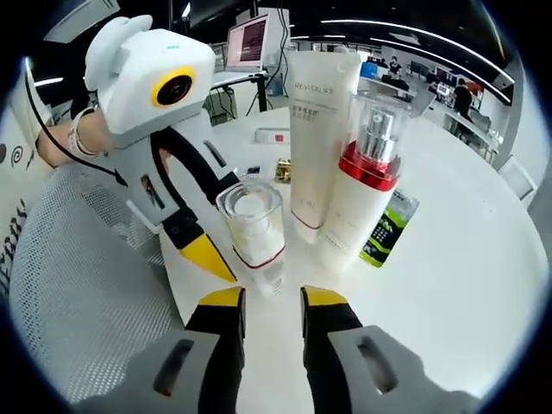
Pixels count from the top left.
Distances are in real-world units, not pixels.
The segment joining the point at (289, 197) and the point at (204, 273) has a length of 15.1 centimetres.
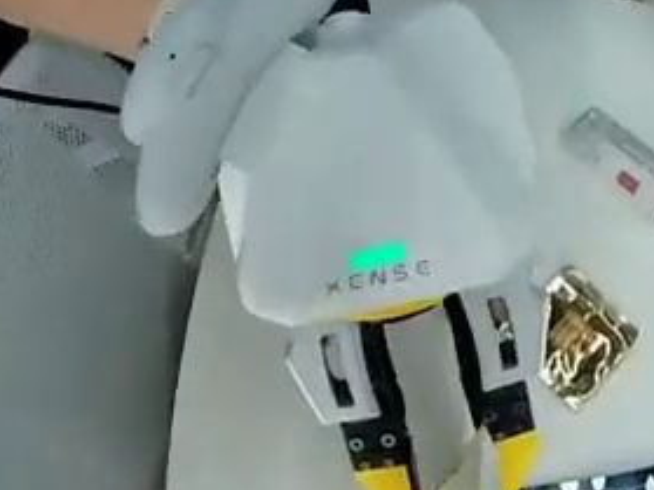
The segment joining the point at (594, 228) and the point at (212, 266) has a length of 24.8 centimetres.
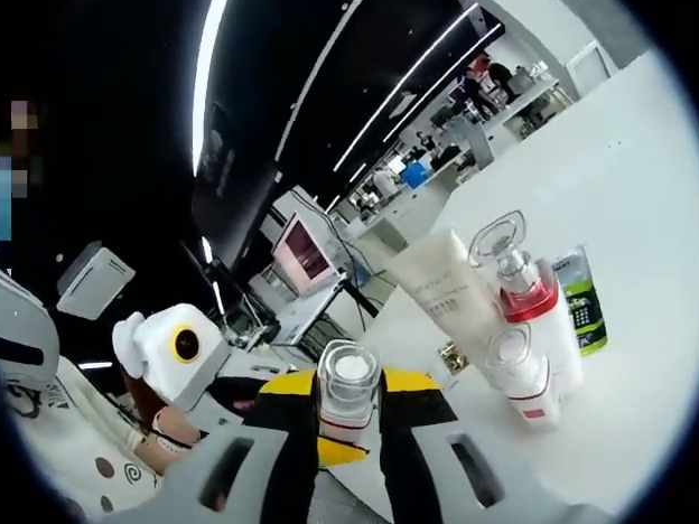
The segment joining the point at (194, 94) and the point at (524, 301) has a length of 209.0 centimetres.
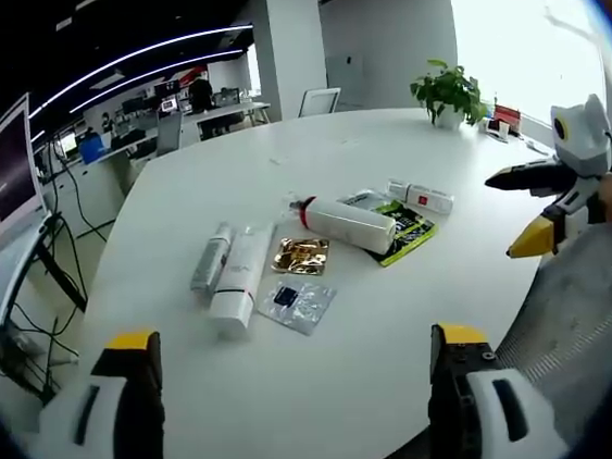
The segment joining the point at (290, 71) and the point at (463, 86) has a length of 233.3 centimetres.
